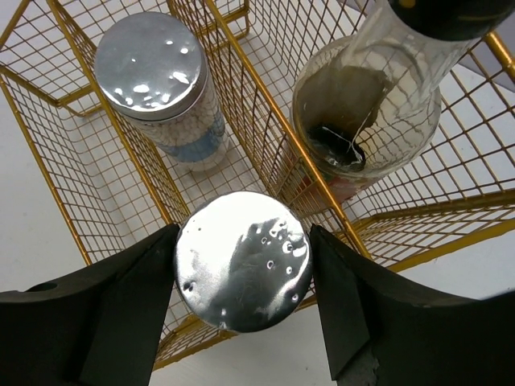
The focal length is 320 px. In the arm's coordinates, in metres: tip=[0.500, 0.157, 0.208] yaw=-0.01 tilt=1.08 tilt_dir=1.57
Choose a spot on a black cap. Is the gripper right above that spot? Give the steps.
Black cap: pixel (453, 20)
Where the gripper would land: (244, 232)
Gap right in the picture ~ 0.049 m
Gap up in the picture ~ 0.039 m
Picture right, in the arm's axes = (cos(yaw), sin(yaw)) = (cos(-0.01), sin(-0.01)) = (1.000, -0.010)
Picture up, in the arm's axes = (-sin(yaw), cos(yaw)) = (0.010, 1.000)
Move = gap right * picture right + gap up * picture up = 0.049 * (1.000, -0.010) + 0.039 * (0.010, 1.000) = (0.049, 0.039) m
New position = tip + move = (0.500, 0.157) + (0.049, 0.039) = (0.549, 0.196) m
Distance to move = sqrt(0.049**2 + 0.039**2) = 0.063 m
Lined up (within 0.02 m)? 0.063 >= 0.02, so no
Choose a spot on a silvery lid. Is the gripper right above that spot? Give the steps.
Silvery lid: pixel (150, 66)
Where the gripper would land: (244, 232)
Gap right in the picture ~ -0.051 m
Gap up in the picture ~ 0.085 m
Picture right, in the arm's axes = (cos(yaw), sin(yaw)) = (cos(-0.01), sin(-0.01)) = (1.000, -0.010)
Picture up, in the arm's axes = (-sin(yaw), cos(yaw)) = (0.010, 1.000)
Move = gap right * picture right + gap up * picture up = -0.051 * (1.000, -0.010) + 0.085 * (0.010, 1.000) = (-0.050, 0.086) m
New position = tip + move = (0.500, 0.157) + (-0.050, 0.086) = (0.450, 0.243) m
Distance to move = sqrt((-0.050)**2 + 0.086**2) = 0.099 m
Lined up (within 0.02 m)? 0.099 >= 0.02, so no
